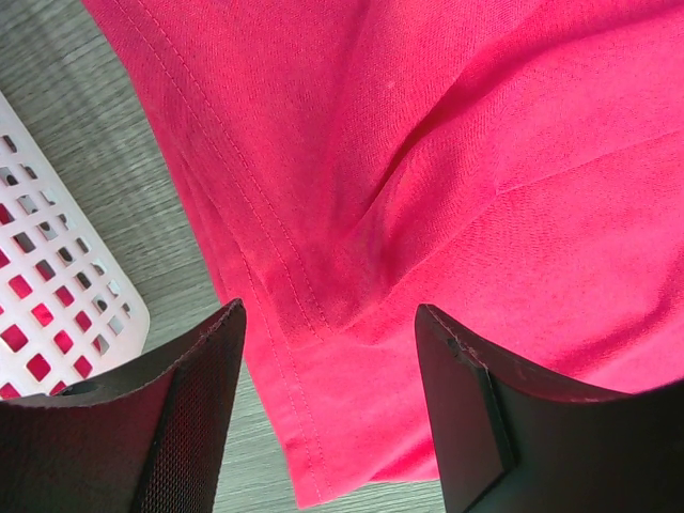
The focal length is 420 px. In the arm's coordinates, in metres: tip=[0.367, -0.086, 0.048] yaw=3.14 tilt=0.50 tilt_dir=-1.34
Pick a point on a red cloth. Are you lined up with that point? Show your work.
Red cloth: at (471, 157)
Spot straight below the gripper: (341, 279)
Offset right in the image ≈ 0.044 m
Offset up in the image ≈ 0.052 m
Image right, in the arm's axes = (cos(yaw), sin(yaw)) = (cos(3.14), sin(3.14)) = (-1.000, 0.002)
Image up, in the arm's axes = (-sin(yaw), cos(yaw)) = (-0.002, -1.000)
Move = offset right × image right + offset up × image up = 0.044 × (-1.000, 0.002) + 0.052 × (-0.002, -1.000) = (-0.044, -0.052) m
New position = tip + move = (0.367, -0.086) + (-0.044, -0.052) = (0.323, -0.138) m
Distance to move = √((-0.044)² + (-0.052)²) = 0.068 m
Lined up (within 0.02 m)? 0.068 ≥ 0.02, so no
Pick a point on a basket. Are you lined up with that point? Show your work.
Basket: at (75, 317)
Spot straight below the gripper: (341, 279)
Offset right in the image ≈ -0.086 m
Offset up in the image ≈ 0.002 m
Image right, in the arm's axes = (cos(yaw), sin(yaw)) = (cos(3.14), sin(3.14)) = (-1.000, 0.002)
Image up, in the arm's axes = (-sin(yaw), cos(yaw)) = (-0.002, -1.000)
Move = offset right × image right + offset up × image up = -0.086 × (-1.000, 0.002) + 0.002 × (-0.002, -1.000) = (0.086, -0.002) m
New position = tip + move = (0.367, -0.086) + (0.086, -0.002) = (0.453, -0.088) m
Distance to move = √(0.086² + (-0.002)²) = 0.086 m
Lined up (within 0.02 m)? 0.086 ≥ 0.02, so no
